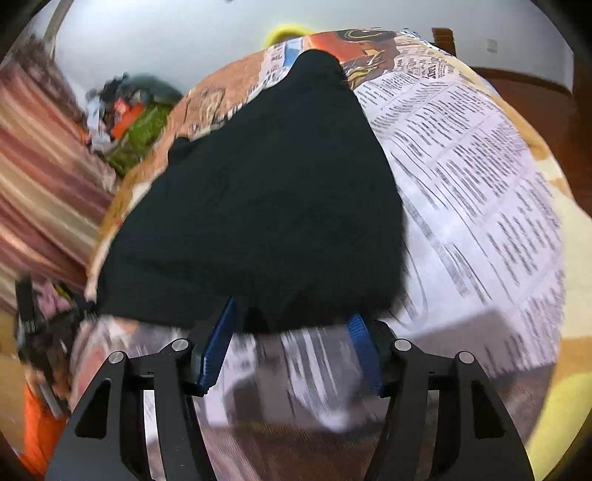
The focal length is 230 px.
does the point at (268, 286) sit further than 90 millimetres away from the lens Yep
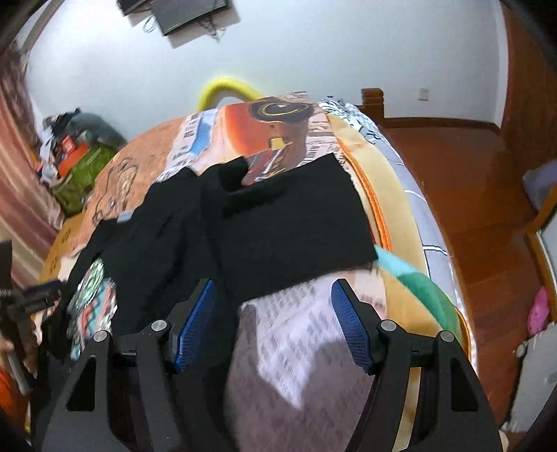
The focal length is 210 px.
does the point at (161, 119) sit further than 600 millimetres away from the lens Yep
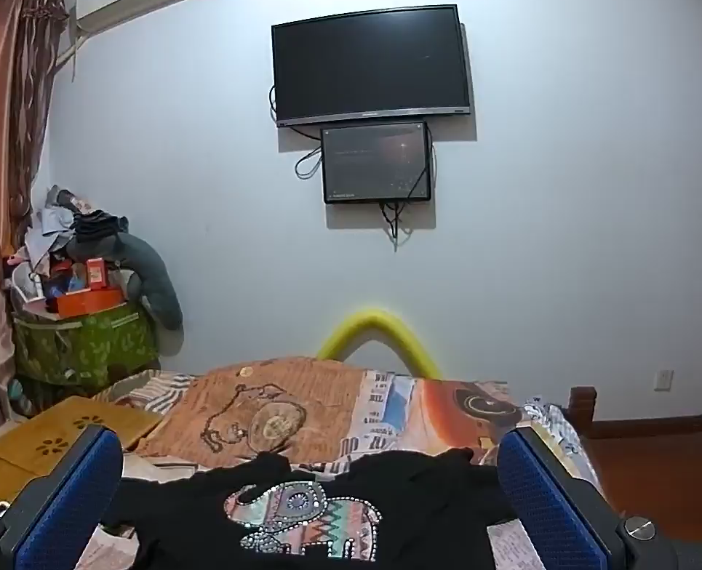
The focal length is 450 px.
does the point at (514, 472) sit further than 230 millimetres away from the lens Nope
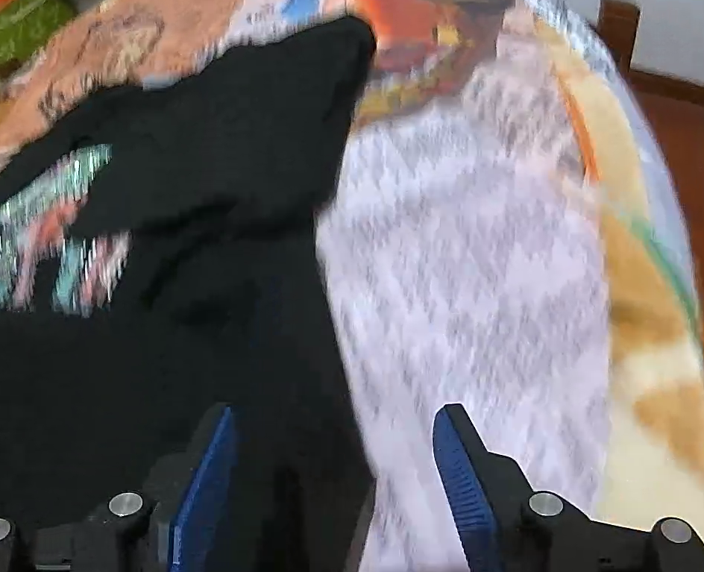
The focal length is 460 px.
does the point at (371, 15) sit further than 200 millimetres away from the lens Yep
